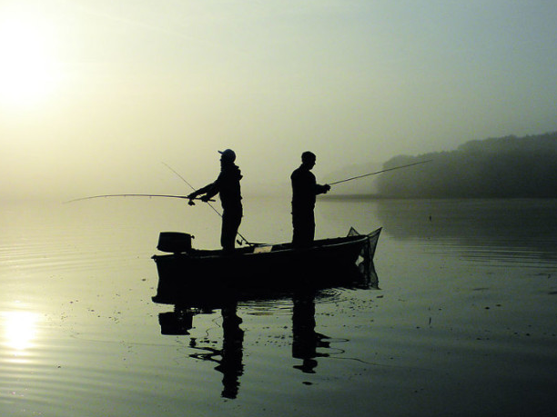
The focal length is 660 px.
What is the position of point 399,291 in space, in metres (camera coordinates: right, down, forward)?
(3.04, 2.10, 16.73)

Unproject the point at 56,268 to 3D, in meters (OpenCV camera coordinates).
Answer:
(-8.54, 2.32, 24.94)

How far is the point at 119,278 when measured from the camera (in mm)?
21395

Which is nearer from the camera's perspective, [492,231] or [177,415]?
[177,415]

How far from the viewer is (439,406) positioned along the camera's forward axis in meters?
7.72

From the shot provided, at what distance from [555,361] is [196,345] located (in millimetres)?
5687

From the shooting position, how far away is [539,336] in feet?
37.1

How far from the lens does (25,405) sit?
832 centimetres

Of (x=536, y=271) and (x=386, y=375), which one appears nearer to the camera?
(x=386, y=375)

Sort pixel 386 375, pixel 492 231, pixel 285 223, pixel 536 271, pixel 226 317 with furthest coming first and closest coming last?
pixel 285 223 → pixel 492 231 → pixel 536 271 → pixel 226 317 → pixel 386 375

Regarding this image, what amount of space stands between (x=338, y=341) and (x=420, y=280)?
814cm

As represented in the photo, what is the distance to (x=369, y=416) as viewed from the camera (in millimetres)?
7413

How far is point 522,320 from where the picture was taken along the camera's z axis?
12712 mm

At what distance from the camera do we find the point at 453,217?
65263 millimetres

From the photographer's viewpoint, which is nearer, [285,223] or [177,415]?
[177,415]

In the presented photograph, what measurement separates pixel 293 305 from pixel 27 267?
14.9 meters

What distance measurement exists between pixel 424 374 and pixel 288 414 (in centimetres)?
244

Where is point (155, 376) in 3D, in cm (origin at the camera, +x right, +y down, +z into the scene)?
(-179, 244, 940)

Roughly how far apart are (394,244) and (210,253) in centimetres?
1573

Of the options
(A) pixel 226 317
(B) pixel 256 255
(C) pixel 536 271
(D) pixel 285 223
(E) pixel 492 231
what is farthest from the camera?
(D) pixel 285 223

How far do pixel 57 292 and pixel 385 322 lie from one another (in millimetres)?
10471

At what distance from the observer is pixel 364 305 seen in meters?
14.6

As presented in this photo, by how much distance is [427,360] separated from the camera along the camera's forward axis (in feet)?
32.5
